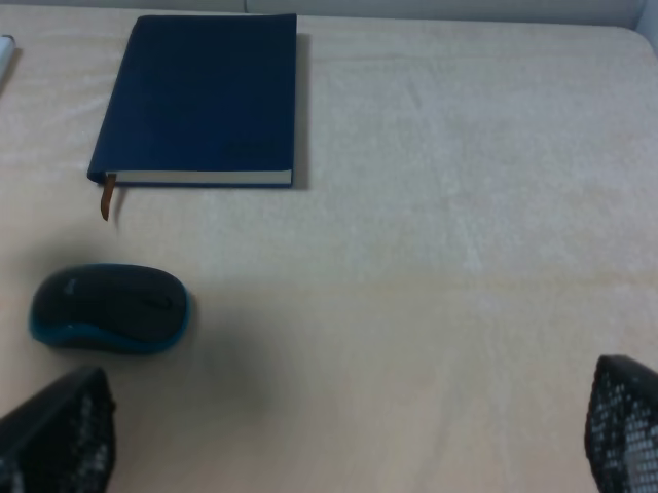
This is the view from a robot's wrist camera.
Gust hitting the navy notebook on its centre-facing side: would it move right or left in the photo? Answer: Left.
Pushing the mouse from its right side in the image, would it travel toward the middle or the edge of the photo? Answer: The edge.
